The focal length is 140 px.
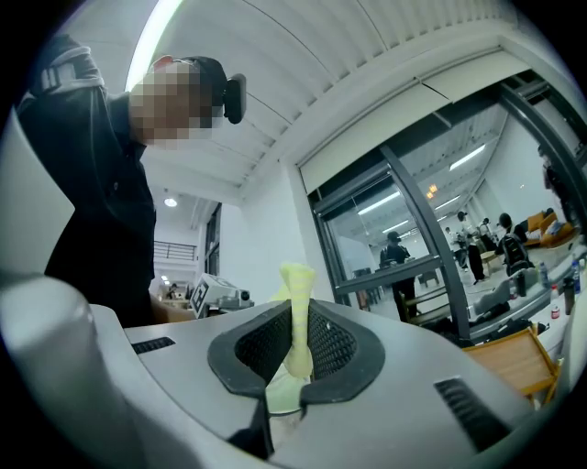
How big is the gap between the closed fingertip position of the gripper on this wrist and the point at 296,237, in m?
1.110

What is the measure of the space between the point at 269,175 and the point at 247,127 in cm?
65.8

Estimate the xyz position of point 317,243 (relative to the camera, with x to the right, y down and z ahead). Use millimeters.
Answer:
(171, 87, 1300)

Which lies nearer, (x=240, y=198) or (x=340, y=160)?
(x=340, y=160)

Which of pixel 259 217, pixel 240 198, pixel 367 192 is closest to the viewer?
pixel 367 192

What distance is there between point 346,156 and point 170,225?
26.519ft

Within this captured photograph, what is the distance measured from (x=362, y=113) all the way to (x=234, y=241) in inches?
100.28

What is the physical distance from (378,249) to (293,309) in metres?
1.198

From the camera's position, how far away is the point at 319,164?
143.9 centimetres

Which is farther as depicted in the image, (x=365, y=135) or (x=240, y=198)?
(x=240, y=198)

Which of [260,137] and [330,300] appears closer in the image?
[330,300]

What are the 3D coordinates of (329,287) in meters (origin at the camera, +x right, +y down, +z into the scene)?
(0.263, 0.466, 1.159)

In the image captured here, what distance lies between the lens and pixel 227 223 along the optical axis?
2.702 m

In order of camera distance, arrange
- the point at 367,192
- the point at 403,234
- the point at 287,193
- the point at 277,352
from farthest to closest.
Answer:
the point at 287,193 → the point at 367,192 → the point at 403,234 → the point at 277,352

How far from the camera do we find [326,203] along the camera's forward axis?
4.469 ft

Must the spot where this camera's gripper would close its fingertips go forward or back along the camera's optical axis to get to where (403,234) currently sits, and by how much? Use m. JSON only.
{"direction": "forward", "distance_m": 0.854}

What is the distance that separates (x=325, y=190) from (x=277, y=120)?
1.019 meters

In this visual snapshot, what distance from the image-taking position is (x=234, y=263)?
7.177ft

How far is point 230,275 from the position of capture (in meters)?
2.242

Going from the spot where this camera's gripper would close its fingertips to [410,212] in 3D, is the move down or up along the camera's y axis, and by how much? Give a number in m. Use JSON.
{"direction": "up", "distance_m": 0.221}

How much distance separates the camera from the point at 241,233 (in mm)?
2106

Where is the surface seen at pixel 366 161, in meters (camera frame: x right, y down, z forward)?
(0.623, -0.678, 1.142)

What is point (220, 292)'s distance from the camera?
0.670ft

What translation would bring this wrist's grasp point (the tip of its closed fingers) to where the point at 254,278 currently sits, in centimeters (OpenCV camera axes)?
(-55.9, 51.1, 154.5)

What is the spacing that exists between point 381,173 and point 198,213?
692.1 cm

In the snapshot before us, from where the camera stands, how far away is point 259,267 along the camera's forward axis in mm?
1606

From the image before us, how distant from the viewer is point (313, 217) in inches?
56.66
